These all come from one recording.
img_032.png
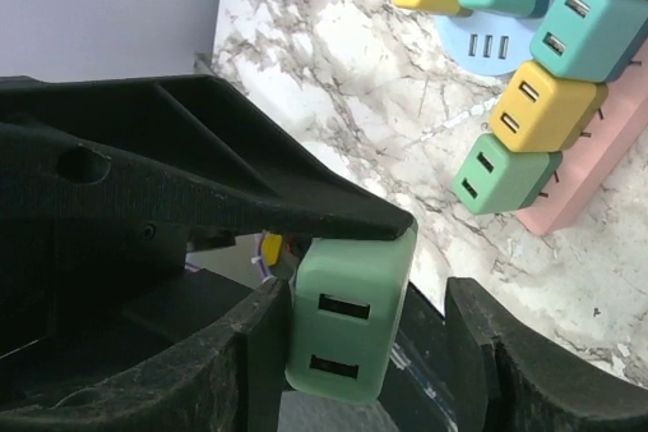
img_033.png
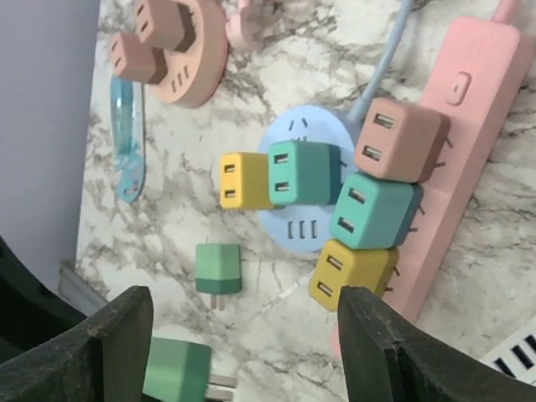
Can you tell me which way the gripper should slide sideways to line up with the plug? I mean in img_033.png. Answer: right
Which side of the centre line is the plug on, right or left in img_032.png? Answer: right
